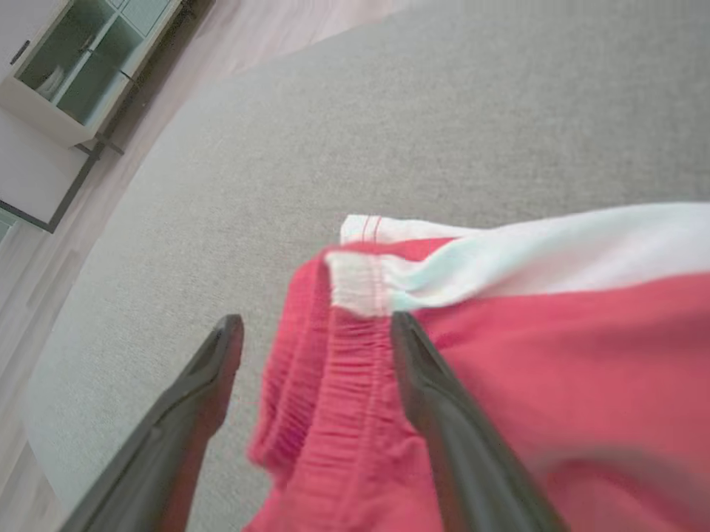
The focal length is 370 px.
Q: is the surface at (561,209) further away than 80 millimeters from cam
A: yes
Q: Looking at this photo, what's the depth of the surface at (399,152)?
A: The surface at (399,152) sits about 199 millimeters away.
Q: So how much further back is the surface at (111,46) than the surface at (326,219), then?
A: Estimated 1369 millimeters.
